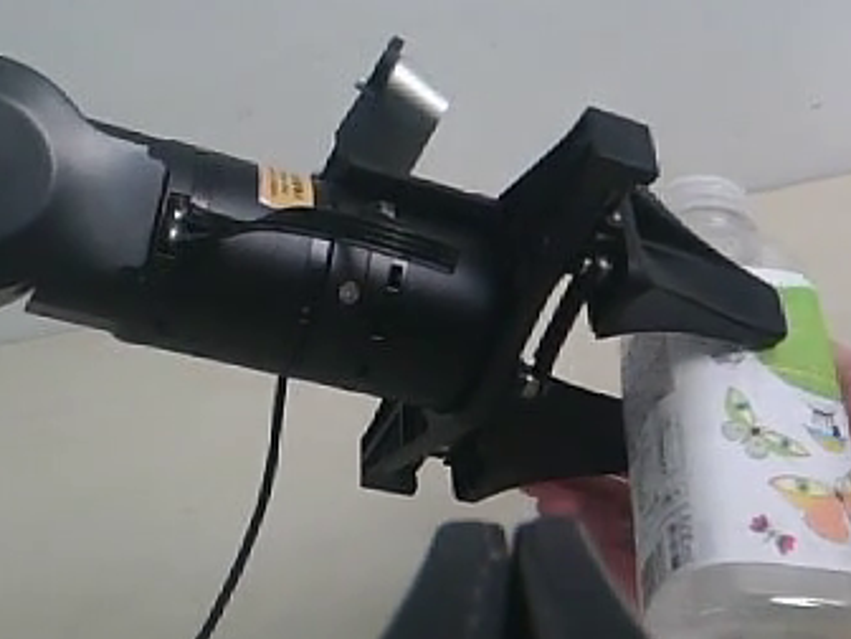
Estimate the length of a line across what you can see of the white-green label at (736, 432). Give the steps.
Actual size ≈ 6.0 cm
Endpoints: (628, 441), (847, 423)
Size in pixels = √((847 − 628)² + (441 − 423)²) = 220 px
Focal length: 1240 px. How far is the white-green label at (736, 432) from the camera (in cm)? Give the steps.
Distance from the camera = focal length × actual size ÷ size in pixels = 1240 × 6.0 ÷ 220 = 33.8 cm
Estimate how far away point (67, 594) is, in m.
0.626
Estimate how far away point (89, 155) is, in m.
0.320
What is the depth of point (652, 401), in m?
0.356
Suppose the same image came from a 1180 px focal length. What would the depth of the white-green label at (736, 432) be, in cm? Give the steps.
Distance from the camera = focal length × actual size ÷ size in pixels = 1180 × 6.0 ÷ 220 = 32.2 cm
